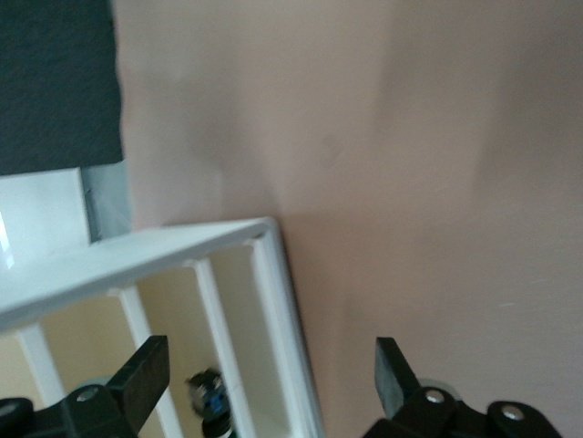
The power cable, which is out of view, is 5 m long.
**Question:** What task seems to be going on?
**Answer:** Possibly reaching for a small item in a white slotted holder

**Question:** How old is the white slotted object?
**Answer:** I can't tell its age from the photo.

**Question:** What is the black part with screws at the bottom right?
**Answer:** It looks like one of the gripper's fingers.

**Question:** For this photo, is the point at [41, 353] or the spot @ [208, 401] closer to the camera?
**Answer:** the point at [41, 353]

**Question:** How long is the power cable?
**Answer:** 5 m

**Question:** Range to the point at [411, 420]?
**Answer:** 3.7 inches

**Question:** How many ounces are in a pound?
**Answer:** There are 16 ounces in a pound.

